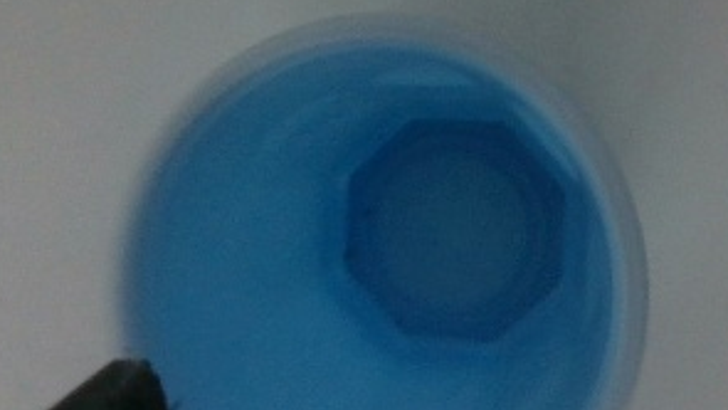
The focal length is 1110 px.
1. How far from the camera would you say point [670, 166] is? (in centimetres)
Point [670, 166] sits about 20.8 cm away.
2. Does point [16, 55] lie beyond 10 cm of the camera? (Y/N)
Y
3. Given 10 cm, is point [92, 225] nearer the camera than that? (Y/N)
N
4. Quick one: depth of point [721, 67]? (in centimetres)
Maybe 20.5 cm.
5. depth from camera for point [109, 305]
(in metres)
0.231 m.
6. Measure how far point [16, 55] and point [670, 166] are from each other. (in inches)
Close to 5.3 in.
